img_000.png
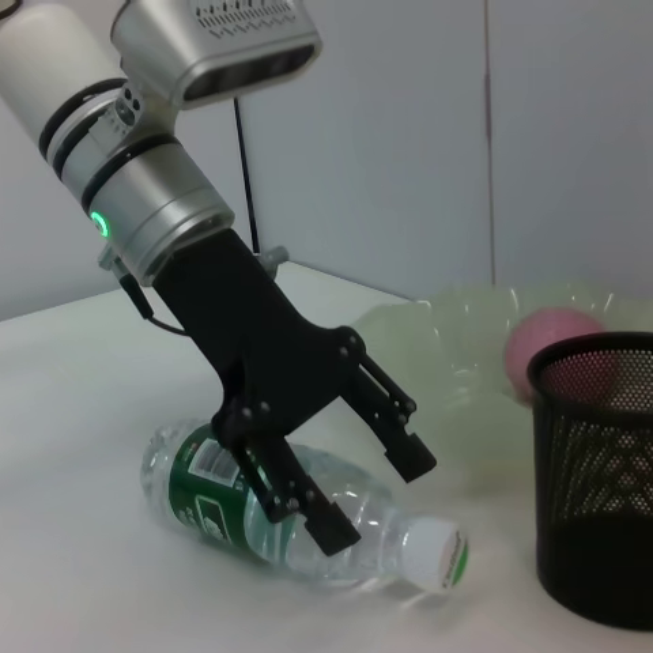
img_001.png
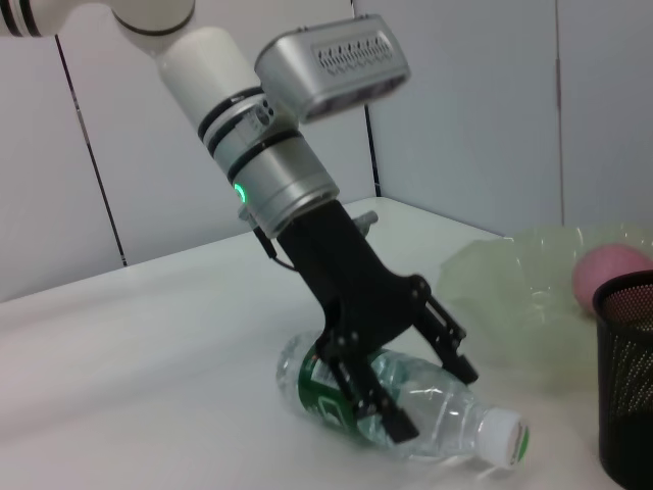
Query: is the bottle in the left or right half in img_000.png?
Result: Left.
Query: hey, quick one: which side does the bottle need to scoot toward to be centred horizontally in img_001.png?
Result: Left.
